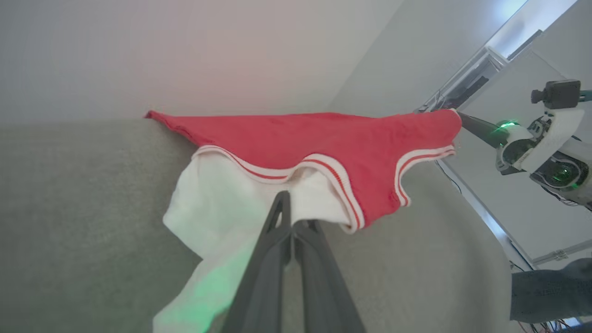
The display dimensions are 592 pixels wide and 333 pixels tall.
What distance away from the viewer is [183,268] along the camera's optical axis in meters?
0.177

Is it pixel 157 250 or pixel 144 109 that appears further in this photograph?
pixel 144 109

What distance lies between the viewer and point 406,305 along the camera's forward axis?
26.1 cm

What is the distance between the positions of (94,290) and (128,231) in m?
0.045

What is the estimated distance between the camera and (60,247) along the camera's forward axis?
15.3cm

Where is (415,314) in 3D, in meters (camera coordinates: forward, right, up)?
(0.259, 0.142, -0.179)

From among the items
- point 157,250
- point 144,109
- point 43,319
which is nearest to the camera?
point 43,319

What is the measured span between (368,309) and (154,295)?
202 mm

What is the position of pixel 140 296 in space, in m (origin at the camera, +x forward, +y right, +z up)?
(0.154, -0.105, -0.094)

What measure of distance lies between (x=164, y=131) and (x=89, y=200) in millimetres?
105

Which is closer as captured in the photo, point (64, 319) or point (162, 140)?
point (64, 319)

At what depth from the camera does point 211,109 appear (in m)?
0.450

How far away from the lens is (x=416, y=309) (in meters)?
0.264

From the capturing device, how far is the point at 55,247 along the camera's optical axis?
0.496 feet

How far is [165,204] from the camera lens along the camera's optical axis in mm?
205

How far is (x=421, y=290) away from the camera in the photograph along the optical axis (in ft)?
0.928

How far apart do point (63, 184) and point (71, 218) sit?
0.035 meters
